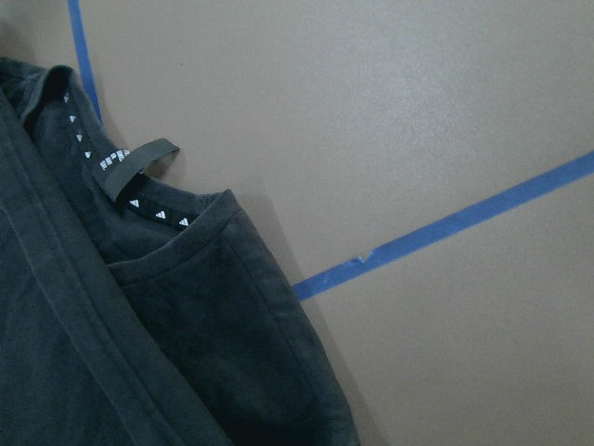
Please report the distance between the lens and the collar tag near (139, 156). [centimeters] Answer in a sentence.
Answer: The collar tag near (139, 156) appears at a camera distance of 27.2 centimeters.
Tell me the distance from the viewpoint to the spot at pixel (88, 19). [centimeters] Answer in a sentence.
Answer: The spot at pixel (88, 19) appears at a camera distance of 35.1 centimeters.
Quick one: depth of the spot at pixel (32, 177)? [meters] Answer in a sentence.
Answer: In this image, the depth of the spot at pixel (32, 177) is roughly 0.288 meters.
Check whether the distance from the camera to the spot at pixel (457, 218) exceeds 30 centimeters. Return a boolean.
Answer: false
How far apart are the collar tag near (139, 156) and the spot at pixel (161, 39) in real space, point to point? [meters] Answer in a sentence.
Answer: distance from the collar tag near (139, 156) to the spot at pixel (161, 39) is roughly 0.106 meters
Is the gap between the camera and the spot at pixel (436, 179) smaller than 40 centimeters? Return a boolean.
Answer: true
